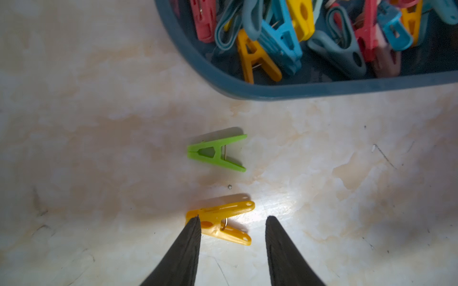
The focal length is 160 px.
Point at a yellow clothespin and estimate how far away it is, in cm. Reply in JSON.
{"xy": [256, 56], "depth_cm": 12.4}
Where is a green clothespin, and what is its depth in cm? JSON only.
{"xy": [217, 144], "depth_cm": 12.4}
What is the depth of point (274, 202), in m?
0.141
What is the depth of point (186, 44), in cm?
6.5
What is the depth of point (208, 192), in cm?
13.3
